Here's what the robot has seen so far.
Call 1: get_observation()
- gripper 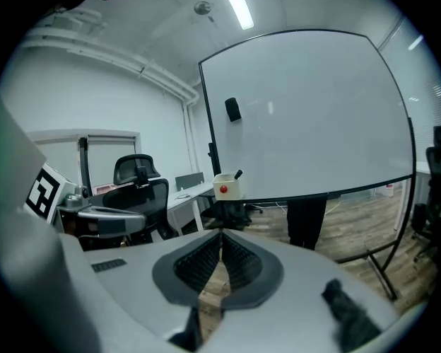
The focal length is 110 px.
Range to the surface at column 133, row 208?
0.59 m
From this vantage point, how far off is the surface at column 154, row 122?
1.65 m
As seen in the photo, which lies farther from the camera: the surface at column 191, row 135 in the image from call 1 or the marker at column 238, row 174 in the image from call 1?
the surface at column 191, row 135 in the image from call 1
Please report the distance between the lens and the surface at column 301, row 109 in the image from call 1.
0.33 m
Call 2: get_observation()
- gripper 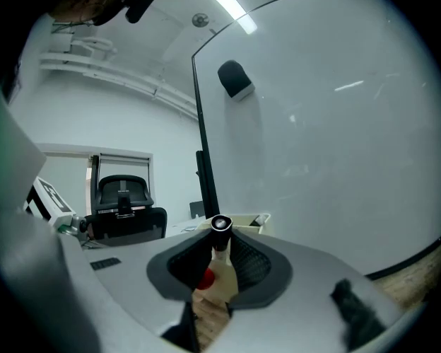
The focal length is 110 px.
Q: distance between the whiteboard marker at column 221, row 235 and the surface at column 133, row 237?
0.68 m
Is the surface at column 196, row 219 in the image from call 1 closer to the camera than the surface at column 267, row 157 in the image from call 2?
no
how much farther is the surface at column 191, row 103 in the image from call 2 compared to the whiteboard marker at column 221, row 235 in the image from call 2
1.84 m
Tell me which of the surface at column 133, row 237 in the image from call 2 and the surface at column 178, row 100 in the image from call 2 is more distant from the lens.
the surface at column 178, row 100 in the image from call 2
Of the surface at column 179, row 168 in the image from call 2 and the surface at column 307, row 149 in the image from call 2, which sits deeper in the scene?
the surface at column 179, row 168 in the image from call 2
